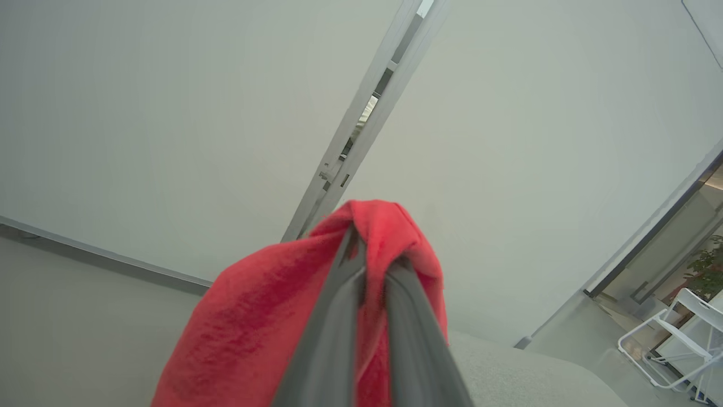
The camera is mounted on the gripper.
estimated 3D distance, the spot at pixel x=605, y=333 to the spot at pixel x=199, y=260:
3633 millimetres
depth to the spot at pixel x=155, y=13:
467 millimetres
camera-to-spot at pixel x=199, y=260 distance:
701 millimetres
